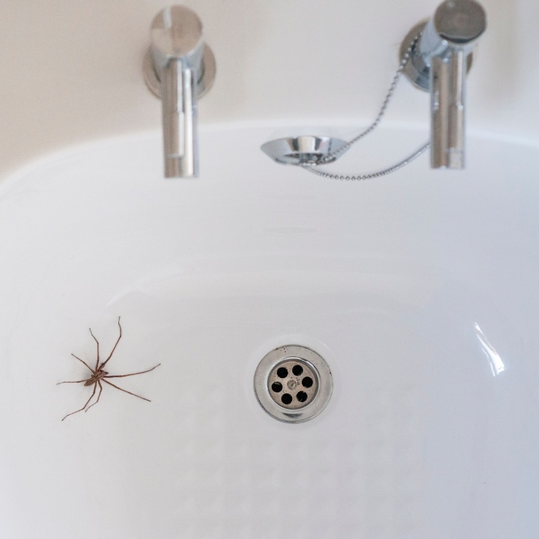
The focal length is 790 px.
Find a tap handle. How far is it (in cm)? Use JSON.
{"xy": [177, 37], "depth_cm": 52.9}
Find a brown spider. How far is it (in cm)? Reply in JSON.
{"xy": [102, 376], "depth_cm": 72.5}
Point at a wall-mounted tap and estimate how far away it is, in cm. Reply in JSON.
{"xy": [178, 83], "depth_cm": 53.9}
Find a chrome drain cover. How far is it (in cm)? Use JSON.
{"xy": [293, 383], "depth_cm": 75.7}
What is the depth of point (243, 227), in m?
0.715
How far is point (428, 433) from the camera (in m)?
0.736
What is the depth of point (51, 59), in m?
0.606
